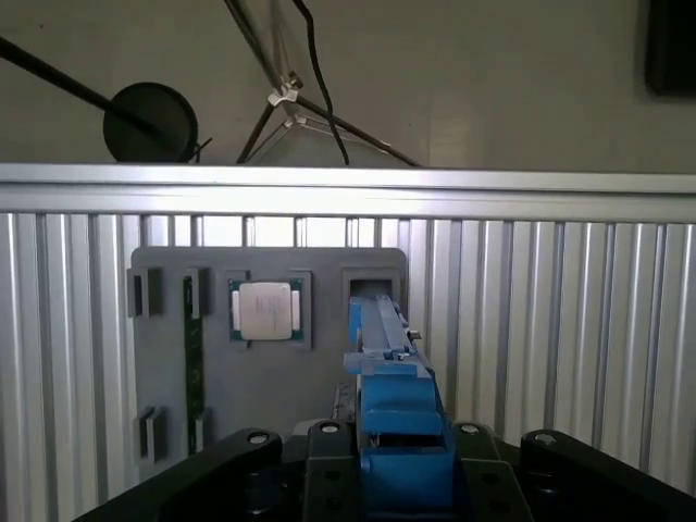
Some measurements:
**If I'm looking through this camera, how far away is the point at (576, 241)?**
~33 centimetres

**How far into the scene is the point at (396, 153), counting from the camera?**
~103 centimetres

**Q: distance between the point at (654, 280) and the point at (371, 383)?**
~32 centimetres

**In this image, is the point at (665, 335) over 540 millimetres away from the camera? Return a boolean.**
False

